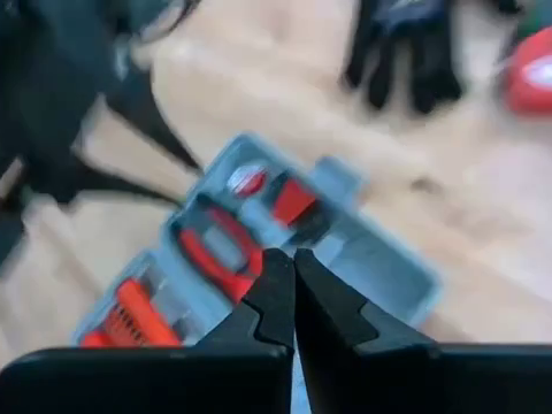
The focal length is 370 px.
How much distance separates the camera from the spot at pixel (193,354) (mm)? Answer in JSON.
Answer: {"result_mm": 34}
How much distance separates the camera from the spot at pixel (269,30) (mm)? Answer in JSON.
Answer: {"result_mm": 387}
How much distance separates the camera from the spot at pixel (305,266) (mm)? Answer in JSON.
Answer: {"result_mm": 93}
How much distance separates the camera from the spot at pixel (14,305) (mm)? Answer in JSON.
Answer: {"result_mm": 405}
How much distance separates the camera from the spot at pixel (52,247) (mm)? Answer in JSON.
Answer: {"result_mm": 410}
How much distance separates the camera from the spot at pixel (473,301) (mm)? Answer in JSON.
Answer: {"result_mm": 236}
